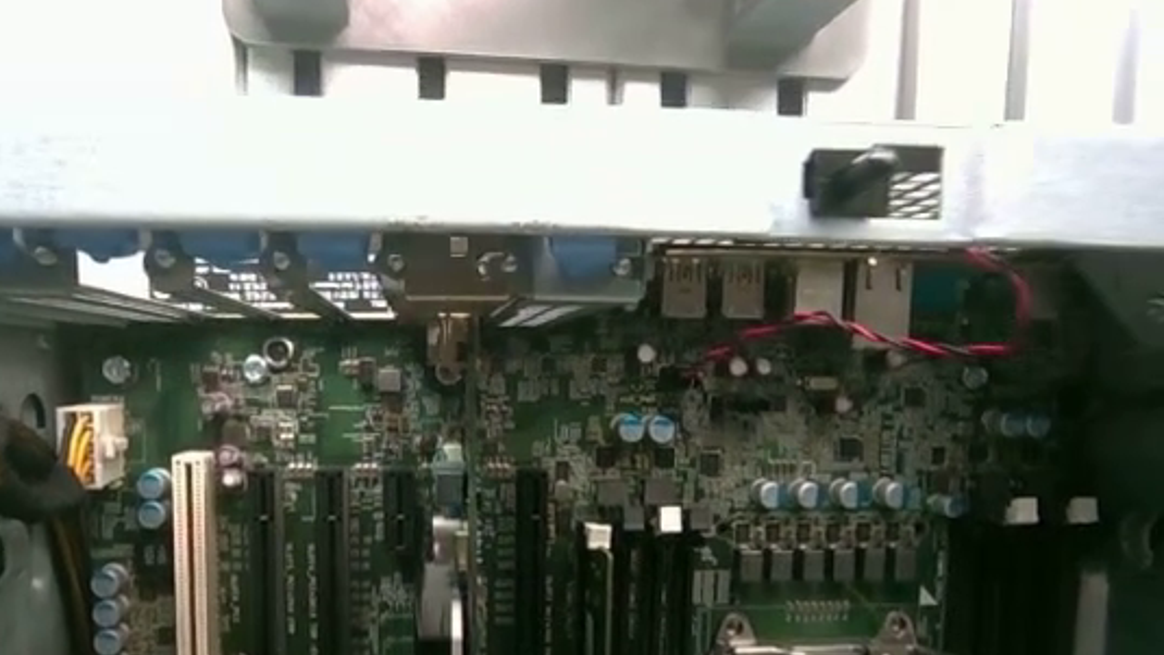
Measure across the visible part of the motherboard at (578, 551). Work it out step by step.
Actual span ~ 27.1 cm
Opposite edges: (97, 563), (943, 543)
Span in the image = sqrt((943 - 97)**2 + (563 - 543)**2) = 846 px
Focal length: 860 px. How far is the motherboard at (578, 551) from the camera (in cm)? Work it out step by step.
Depth = focal length * actual span / span in the image = 860 * 27.1 / 846 = 27.5 cm
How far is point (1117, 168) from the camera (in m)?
0.119
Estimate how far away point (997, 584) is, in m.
0.281
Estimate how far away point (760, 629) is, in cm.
27.9
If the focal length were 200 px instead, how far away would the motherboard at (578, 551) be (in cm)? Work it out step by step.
Depth = focal length * actual span / span in the image = 200 * 27.1 / 846 = 6.4 cm
